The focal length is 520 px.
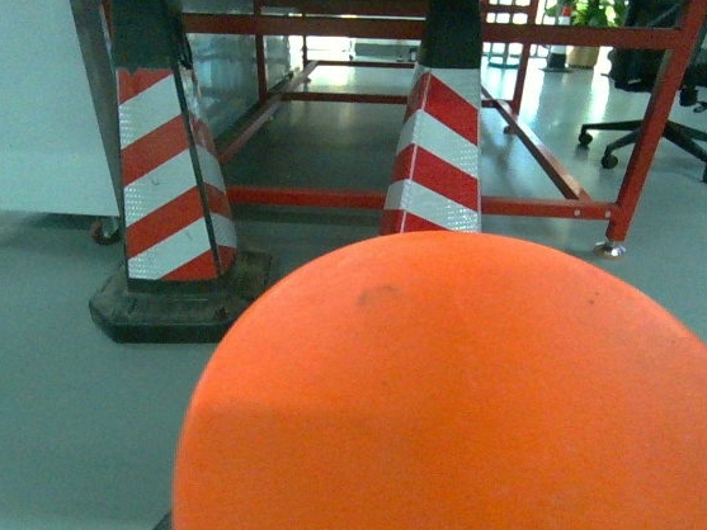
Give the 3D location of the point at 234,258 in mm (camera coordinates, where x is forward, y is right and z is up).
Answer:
(1151, -268, 15)

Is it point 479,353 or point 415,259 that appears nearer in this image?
point 479,353

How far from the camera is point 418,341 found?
8.0cm

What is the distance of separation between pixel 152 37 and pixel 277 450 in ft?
3.200

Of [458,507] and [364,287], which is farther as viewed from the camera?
[364,287]

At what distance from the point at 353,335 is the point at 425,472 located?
0.026 m

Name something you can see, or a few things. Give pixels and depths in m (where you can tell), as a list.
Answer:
- pale panel [20, 86]
- large orange ball [477, 416]: 0.069 m

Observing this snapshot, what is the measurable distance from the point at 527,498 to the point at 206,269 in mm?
1041

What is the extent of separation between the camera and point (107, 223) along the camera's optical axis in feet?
4.612

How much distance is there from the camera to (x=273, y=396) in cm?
7.7

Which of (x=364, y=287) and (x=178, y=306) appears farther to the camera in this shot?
(x=178, y=306)

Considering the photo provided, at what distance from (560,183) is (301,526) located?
5.516ft

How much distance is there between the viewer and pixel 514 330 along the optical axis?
81 millimetres

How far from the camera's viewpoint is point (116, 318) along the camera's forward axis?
39.98 inches

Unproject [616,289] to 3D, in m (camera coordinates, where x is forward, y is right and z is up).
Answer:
(0.092, 0.048, -0.005)

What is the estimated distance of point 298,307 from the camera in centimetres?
9.2

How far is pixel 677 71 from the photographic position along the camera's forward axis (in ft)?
3.838

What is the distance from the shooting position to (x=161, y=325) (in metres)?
1.008
